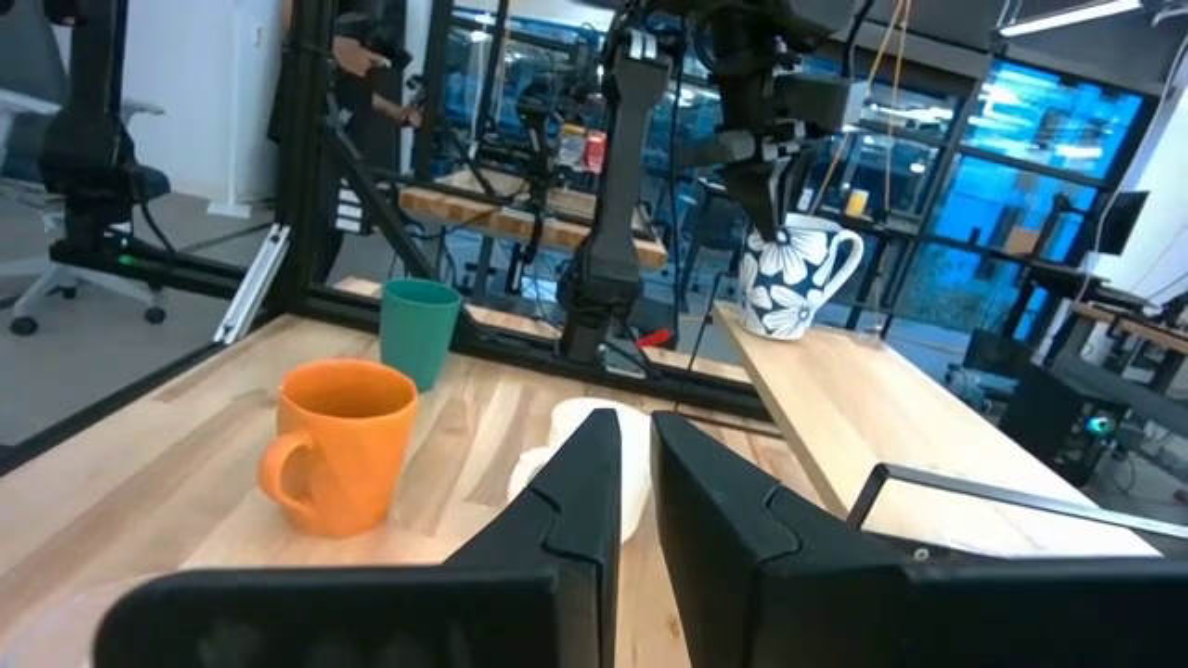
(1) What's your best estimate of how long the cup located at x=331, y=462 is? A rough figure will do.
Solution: 0.12 m
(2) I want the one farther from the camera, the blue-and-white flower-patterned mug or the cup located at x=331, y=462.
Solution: the blue-and-white flower-patterned mug
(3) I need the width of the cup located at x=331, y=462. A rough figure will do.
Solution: 0.08 m
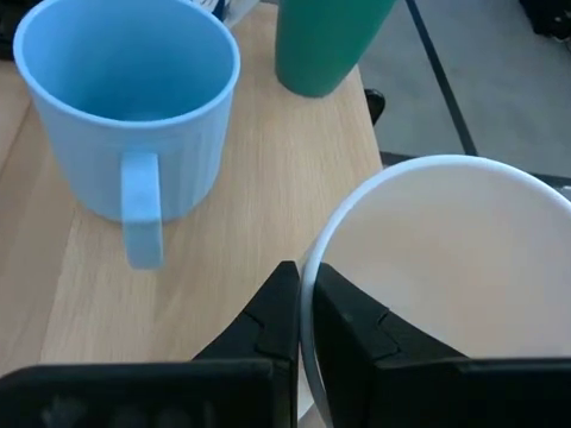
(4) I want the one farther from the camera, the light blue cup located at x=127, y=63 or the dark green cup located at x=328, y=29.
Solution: the dark green cup
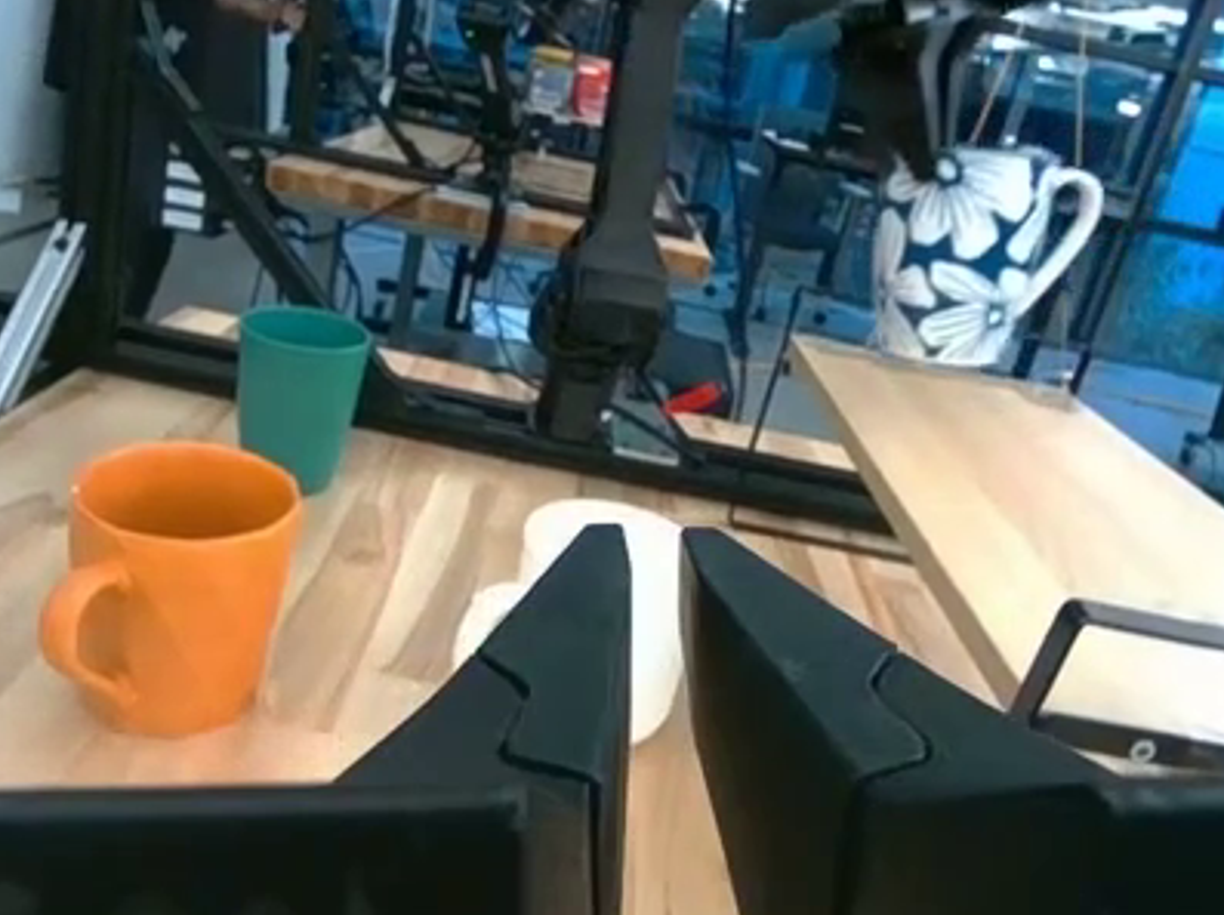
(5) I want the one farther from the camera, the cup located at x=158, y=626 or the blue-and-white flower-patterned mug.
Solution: the blue-and-white flower-patterned mug
